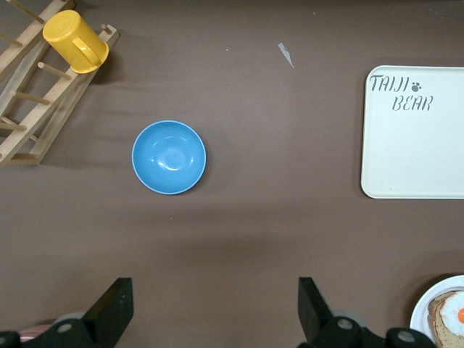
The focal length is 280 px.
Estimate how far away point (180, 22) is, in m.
0.54
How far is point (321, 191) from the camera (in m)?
0.57
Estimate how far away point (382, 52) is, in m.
0.55
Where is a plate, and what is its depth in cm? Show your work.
Pixel: (168, 150)
Edge pixels: (132, 157), (206, 157)
Size in the image = 206 − 132 = 74 px
True size ≈ 13.5 cm
Depth = focal length × true size ÷ size in the image = 280 × 13.5 ÷ 74 = 51.1 cm
